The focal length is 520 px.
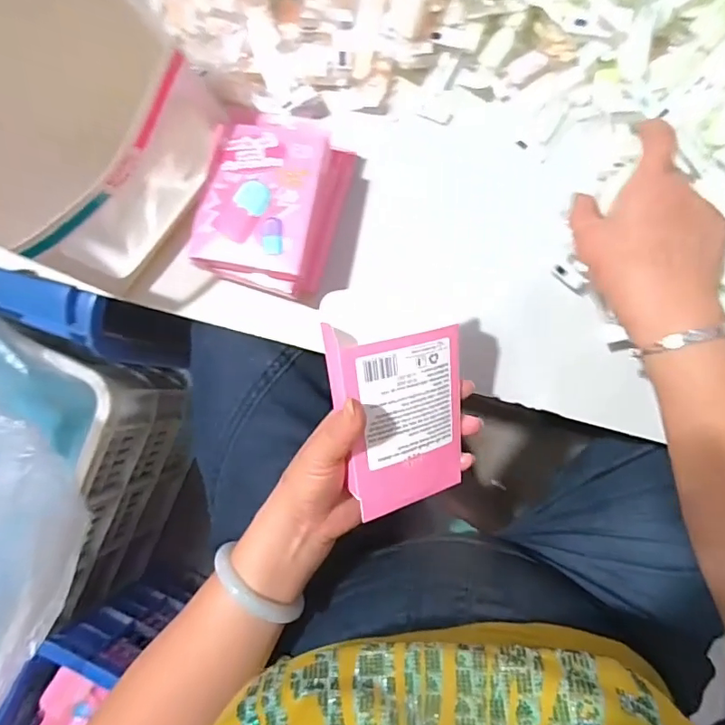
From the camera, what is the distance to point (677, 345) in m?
0.311

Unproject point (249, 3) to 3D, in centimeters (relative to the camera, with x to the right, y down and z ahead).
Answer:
(-8.6, -27.8, 42.1)

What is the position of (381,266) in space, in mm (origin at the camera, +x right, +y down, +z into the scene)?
(17, -80, 440)

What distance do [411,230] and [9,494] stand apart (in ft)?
1.420

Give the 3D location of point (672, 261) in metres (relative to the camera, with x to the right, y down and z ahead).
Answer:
(0.190, -0.061, 0.314)

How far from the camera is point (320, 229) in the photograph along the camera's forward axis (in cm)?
39.9

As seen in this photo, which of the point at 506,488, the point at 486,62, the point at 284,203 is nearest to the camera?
the point at 284,203

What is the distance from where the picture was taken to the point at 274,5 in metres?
0.434

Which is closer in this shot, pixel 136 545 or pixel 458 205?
pixel 458 205

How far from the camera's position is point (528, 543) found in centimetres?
46.6

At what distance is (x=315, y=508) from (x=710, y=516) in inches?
9.63

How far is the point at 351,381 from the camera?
1.026ft

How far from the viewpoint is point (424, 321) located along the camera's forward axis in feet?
1.457

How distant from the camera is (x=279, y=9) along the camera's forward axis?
43.6cm

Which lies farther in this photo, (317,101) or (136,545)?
(136,545)

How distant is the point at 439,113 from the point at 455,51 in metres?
0.047

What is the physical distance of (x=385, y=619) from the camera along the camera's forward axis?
35.9 centimetres

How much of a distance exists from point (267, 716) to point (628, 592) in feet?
1.070

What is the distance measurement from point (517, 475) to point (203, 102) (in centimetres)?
66.7

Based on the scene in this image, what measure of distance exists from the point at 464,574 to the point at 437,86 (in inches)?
15.27

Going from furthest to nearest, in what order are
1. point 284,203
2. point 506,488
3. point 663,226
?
point 506,488 → point 284,203 → point 663,226

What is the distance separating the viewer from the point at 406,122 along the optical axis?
436 millimetres

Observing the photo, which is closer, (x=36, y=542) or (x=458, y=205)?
(x=458, y=205)
